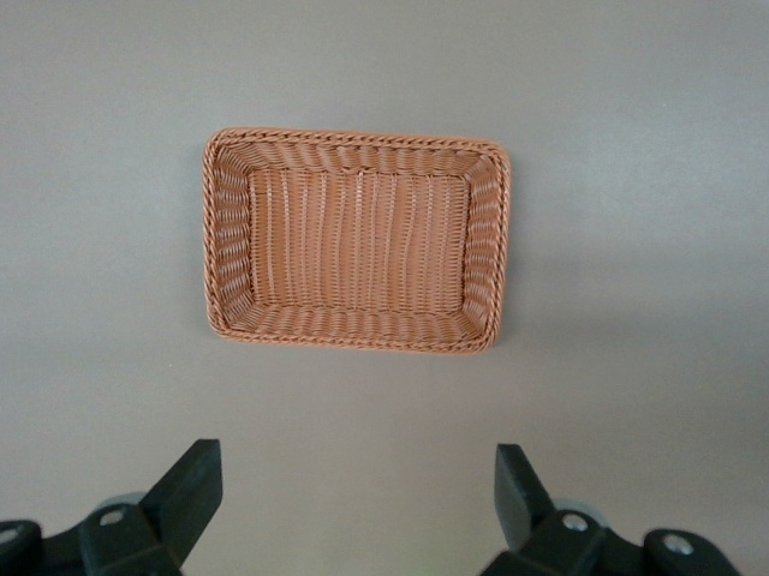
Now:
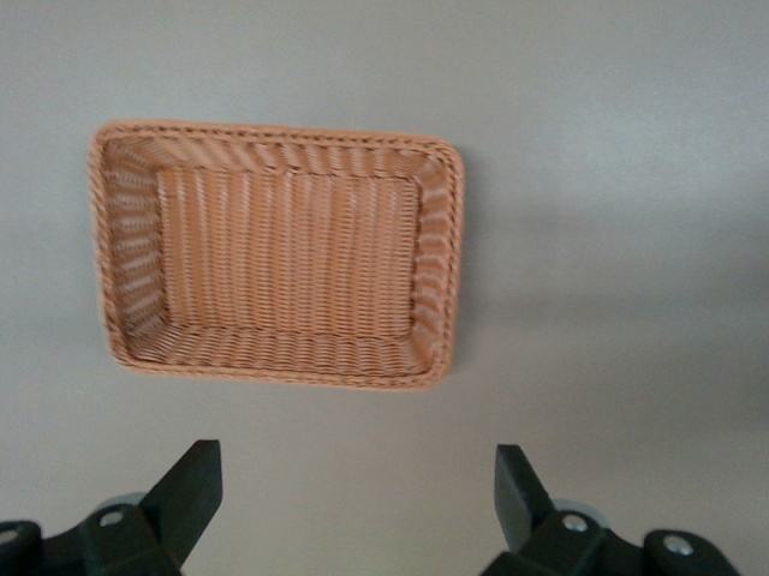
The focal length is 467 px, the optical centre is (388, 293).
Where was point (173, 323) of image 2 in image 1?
[257, 302]
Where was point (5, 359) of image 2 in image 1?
[110, 335]
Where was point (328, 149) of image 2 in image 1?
[397, 151]
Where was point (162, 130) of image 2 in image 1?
[264, 136]
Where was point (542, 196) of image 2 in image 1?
[572, 191]
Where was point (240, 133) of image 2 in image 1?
[328, 138]
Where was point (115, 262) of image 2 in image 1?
[218, 246]
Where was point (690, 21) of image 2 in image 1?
[690, 47]
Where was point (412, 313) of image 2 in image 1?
[463, 292]
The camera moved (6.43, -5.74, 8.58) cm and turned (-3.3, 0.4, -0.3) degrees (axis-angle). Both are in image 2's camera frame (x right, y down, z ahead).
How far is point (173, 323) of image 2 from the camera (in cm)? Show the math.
Same point in image 1: (257, 302)
Lens distortion: small
With the camera's turn undone = (257, 302) rotated by (3.3, -0.4, 0.3) degrees = (253, 274)
Parallax in x = 253 − 173 = 80 px
Pixels from centre = 253 − 388 = -135 px
Depth = (focal length × move right − pixels from centre × move ahead) ÷ parallax = (467 × 6.43 − (-135) × 8.58) ÷ 80 = (3002.81 − (-1158.3)) ÷ 80 = 4161.11 ÷ 80 = 52.0 cm
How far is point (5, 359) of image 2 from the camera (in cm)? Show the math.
Same point in image 1: (110, 335)
Lens distortion: small
With the camera's turn undone = (110, 335) rotated by (3.3, -0.4, 0.3) degrees = (106, 307)
Parallax in x = 106 − 5 = 101 px
Pixels from centre = 106 − 388 = -282 px
Depth = (focal length × move right − pixels from centre × move ahead) ÷ parallax = (467 × 6.43 − (-282) × 8.58) ÷ 101 = (3002.81 − (-2419.56)) ÷ 101 = 5422.37 ÷ 101 = 53.7 cm
